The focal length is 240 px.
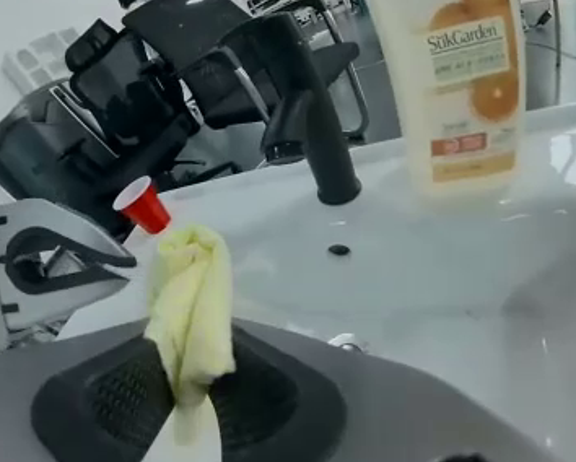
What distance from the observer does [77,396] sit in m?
0.039

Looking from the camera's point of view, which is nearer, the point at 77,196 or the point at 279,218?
the point at 279,218

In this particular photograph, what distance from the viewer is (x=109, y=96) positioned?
3.095ft

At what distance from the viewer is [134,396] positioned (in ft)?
0.209

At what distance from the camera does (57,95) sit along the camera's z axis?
785mm

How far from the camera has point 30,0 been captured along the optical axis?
0.940 meters

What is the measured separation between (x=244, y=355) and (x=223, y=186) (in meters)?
0.312

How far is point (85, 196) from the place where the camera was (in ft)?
3.124

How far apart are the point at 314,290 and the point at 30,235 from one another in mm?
235

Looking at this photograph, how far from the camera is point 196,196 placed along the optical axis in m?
0.376

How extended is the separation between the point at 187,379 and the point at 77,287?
0.108 metres

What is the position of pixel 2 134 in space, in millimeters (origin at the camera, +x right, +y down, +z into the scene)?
(-1395, -458, 609)

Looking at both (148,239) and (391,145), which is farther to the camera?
(148,239)

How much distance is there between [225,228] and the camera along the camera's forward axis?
312 millimetres

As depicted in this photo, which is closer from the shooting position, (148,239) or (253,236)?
(253,236)

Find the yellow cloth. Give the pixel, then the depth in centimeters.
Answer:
(191, 308), 9.0 centimeters

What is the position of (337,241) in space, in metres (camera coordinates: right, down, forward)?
(0.048, 0.010, 0.249)

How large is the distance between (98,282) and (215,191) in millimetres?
253
